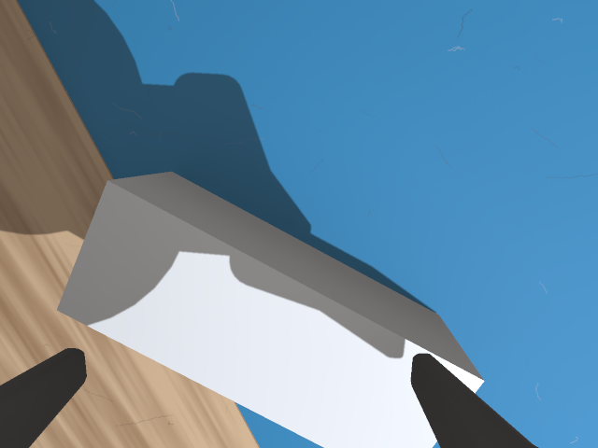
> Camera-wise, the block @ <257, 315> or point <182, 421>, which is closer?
block @ <257, 315>
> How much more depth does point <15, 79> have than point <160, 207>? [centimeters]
3.2
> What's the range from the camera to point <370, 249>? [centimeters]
12.3
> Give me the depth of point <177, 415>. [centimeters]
14.4
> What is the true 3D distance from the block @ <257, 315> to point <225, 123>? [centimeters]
6.6
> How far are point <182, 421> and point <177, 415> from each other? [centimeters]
0.3
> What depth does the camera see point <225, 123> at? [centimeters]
11.7
